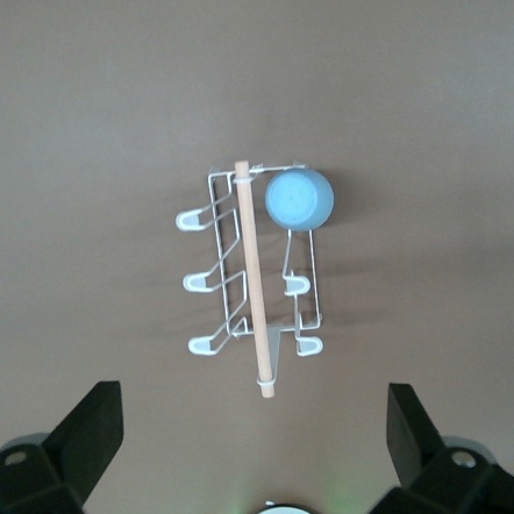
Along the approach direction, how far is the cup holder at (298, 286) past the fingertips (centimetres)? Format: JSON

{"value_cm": 30.9}

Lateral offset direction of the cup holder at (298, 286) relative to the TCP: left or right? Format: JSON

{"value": "right"}

